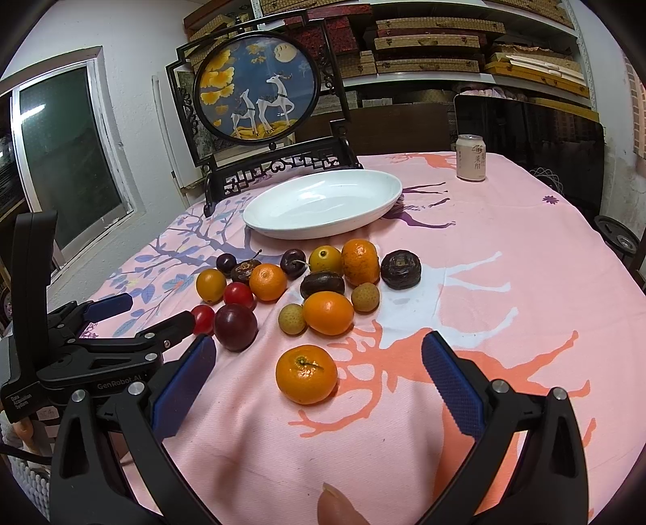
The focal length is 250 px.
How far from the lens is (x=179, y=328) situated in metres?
0.147

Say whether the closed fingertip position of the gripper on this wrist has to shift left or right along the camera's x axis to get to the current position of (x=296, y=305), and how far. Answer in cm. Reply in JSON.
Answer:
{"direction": "left", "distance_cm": 2.1}

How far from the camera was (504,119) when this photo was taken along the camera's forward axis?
2.523 ft

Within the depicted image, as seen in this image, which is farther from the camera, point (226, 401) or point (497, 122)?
point (497, 122)

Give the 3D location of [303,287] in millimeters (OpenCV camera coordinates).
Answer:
(-15, 22, 221)

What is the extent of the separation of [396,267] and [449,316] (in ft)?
0.223

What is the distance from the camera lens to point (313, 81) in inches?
18.92

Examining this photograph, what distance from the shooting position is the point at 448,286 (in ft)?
0.696

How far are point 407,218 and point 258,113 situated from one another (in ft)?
1.425

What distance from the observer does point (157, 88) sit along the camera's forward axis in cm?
97.7

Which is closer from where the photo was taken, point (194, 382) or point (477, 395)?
point (477, 395)

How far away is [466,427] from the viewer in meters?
0.060

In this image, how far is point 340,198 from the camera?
16.96 inches

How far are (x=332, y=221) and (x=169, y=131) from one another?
4.825 feet

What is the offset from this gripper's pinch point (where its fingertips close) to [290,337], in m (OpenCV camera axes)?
(-0.026, 0.027, 0.078)

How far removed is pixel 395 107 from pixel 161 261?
1.184m

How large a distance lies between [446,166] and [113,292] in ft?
2.482

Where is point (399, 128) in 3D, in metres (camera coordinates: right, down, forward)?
(0.392, -0.668, 1.058)

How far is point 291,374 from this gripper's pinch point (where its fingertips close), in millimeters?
38

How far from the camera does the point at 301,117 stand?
0.524 m

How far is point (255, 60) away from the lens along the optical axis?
0.426m

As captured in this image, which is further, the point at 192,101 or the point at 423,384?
the point at 192,101

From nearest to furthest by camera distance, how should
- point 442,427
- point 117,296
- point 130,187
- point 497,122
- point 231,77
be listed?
point 442,427, point 117,296, point 231,77, point 497,122, point 130,187

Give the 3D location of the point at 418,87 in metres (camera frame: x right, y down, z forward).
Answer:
(0.512, -0.911, 0.977)

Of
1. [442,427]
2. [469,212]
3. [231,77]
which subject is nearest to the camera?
[442,427]

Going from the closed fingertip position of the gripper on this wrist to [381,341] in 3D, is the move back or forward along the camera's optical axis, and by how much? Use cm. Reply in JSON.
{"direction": "forward", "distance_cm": 5.3}

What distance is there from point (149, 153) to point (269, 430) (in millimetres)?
1540
